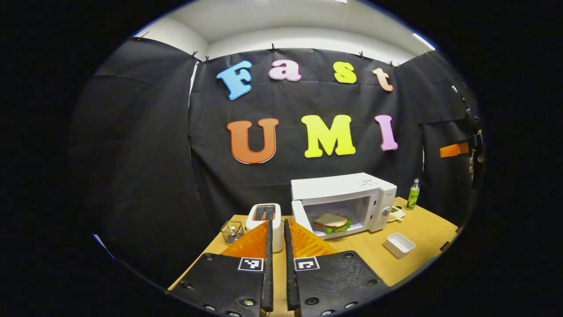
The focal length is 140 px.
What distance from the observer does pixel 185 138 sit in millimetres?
671

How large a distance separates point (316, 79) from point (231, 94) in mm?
575

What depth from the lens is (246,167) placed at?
77.8cm

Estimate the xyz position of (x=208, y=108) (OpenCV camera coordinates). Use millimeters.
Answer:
(-455, -370, 748)

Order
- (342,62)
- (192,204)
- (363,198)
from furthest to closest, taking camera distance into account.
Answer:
(342,62), (192,204), (363,198)

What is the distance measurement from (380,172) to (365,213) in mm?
523

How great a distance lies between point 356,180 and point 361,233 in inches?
10.68

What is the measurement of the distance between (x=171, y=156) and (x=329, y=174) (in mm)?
916

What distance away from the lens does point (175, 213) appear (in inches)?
21.28

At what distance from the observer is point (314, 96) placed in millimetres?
793

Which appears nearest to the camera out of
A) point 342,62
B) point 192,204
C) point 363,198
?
point 363,198

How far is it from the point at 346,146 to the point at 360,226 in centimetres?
56.3

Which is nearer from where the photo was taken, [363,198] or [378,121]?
[363,198]

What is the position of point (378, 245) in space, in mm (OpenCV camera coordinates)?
(377, 371, 343)

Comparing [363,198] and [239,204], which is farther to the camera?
[239,204]

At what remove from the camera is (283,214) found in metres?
0.782

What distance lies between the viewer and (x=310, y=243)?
0.079 m

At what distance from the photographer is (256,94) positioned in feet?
2.559

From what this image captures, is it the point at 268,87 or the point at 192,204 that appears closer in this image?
the point at 192,204

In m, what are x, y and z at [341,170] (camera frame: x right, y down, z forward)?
(0.389, 0.075, 0.829)

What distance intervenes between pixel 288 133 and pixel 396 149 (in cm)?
81.9

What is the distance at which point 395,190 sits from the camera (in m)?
0.377

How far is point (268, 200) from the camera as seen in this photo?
780mm
